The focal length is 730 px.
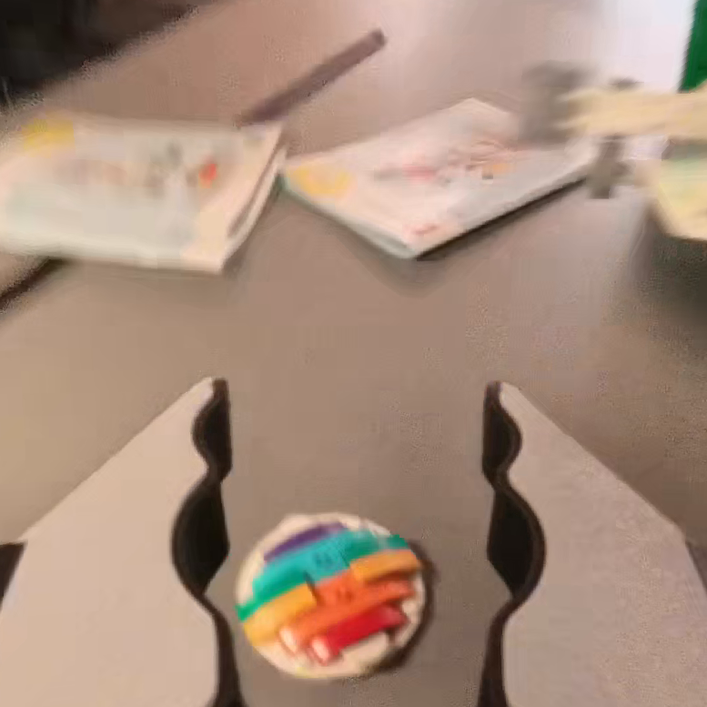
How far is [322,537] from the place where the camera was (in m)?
0.26

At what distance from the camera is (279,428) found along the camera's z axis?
0.31 metres

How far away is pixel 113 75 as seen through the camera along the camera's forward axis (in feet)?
1.96

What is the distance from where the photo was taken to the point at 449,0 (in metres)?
0.72

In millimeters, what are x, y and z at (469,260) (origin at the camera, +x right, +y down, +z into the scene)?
(63, -45, 400)

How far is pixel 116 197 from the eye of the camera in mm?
445

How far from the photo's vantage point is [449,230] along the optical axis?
0.41 meters

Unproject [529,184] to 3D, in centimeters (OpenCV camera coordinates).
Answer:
(10.4, -9.4, 44.7)

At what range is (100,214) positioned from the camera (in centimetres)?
42.8

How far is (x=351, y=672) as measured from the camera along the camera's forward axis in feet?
0.72

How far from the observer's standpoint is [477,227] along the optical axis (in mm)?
426
